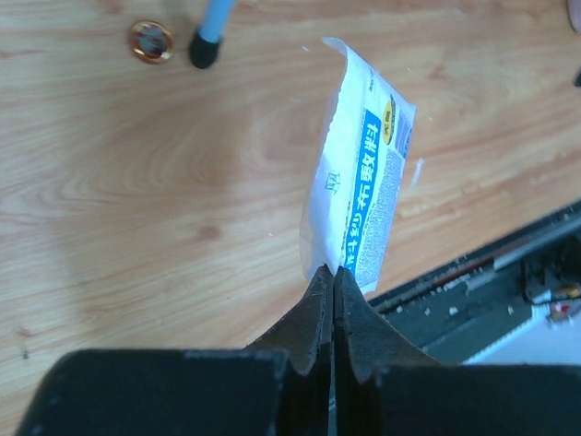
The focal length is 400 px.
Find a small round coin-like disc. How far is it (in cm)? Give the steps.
Position in the image: (149, 36)
Edges: (129, 41), (171, 41)
Span in pixels = 171 − 129 = 42 px
Actual span ≈ 2.5 cm
Distance = focal length × actual span ÷ span in pixels = 400 × 2.5 ÷ 42 = 23.8 cm
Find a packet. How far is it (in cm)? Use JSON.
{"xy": [353, 195], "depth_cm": 13.9}
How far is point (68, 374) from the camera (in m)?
0.033
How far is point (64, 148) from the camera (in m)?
0.244
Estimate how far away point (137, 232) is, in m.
0.277
